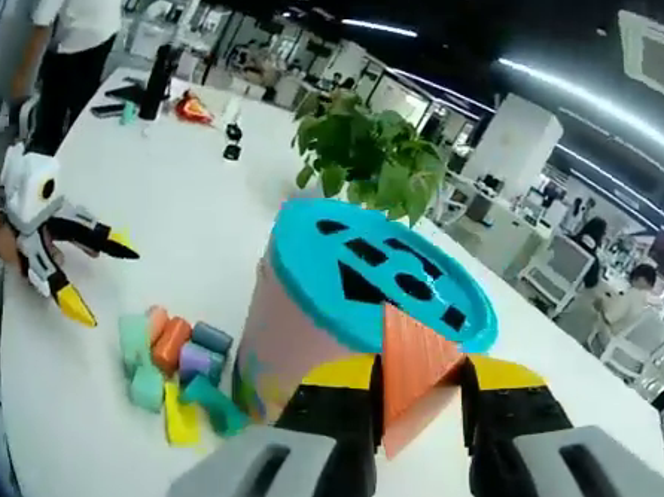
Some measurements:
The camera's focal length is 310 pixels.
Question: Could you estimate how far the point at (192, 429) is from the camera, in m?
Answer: approximately 0.232 m

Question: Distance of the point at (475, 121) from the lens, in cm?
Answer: approximately 446.6 cm

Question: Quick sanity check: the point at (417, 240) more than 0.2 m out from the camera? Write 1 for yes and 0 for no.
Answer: 1

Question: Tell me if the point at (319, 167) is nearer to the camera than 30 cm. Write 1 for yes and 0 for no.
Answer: 0

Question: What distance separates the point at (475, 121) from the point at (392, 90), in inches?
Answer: approximately 62.3 in

